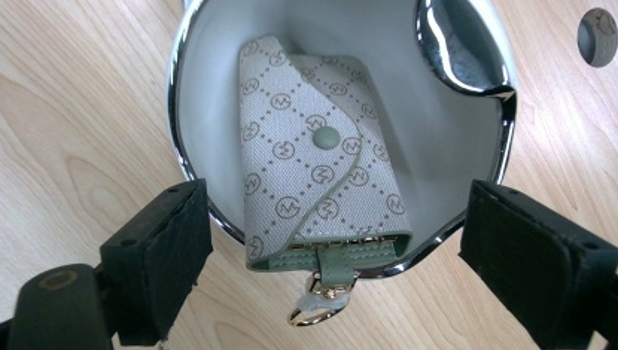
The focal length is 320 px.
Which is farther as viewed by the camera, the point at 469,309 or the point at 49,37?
the point at 469,309

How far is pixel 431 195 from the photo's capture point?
0.473ft

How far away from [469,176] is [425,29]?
63mm

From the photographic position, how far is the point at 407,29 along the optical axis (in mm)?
142

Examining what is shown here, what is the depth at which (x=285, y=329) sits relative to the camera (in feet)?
0.69

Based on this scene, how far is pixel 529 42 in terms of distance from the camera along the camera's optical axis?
0.26 metres

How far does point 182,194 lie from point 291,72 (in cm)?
8.0

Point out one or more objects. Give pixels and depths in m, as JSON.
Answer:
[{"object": "gold clasp", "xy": [317, 295], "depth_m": 0.126}]

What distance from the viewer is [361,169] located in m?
0.13

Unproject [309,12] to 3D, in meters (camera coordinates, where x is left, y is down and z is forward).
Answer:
(0.000, -0.077, 0.153)

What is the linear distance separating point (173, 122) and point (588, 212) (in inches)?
13.78

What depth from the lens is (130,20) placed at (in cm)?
17.4

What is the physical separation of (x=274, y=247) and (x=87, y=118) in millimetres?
136

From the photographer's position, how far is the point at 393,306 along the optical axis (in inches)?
9.20

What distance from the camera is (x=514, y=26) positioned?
250 millimetres

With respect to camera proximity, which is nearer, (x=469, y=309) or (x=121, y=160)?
(x=121, y=160)

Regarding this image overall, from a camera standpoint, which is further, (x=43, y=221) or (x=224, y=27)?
(x=43, y=221)

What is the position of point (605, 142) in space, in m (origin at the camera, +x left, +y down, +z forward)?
(-0.265, -0.029, 0.289)
